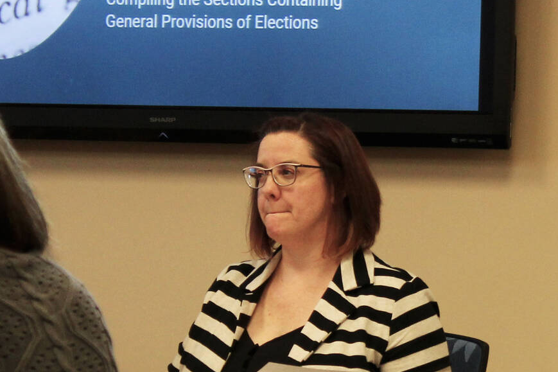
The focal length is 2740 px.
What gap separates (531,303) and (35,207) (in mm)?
3791

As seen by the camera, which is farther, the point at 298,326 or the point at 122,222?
the point at 122,222

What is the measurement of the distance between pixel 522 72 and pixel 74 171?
4.25 ft

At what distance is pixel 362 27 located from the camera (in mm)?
6978

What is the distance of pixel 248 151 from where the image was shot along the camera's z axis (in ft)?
23.6

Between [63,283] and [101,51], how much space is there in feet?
13.8

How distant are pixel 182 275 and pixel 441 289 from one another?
28.7 inches

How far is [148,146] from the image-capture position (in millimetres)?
7326

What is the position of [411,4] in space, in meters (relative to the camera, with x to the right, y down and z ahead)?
(0.33, -0.45, 6.91)

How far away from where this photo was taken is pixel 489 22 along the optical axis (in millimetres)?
6785

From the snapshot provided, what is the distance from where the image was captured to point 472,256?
22.8 feet

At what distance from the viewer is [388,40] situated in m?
6.95

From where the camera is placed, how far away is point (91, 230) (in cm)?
737

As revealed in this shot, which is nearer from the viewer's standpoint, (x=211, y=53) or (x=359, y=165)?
(x=359, y=165)

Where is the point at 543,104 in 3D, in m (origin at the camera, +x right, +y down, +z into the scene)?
(0.66, -0.20, 6.88)

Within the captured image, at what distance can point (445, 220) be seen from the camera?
22.9 feet

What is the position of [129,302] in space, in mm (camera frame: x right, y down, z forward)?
(-401, 313, 7327)

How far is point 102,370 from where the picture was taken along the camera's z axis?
3073 mm

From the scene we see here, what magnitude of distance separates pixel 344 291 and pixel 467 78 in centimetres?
165

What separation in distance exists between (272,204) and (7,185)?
2.45 metres
